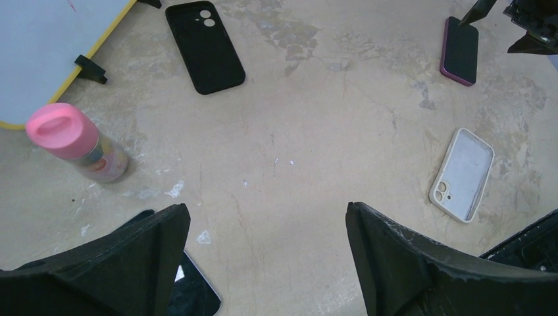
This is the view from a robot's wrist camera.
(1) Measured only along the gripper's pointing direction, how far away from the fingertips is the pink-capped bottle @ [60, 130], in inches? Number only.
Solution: 3.5
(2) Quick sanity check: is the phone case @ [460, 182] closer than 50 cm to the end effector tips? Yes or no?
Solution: yes
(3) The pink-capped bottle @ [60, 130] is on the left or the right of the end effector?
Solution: left
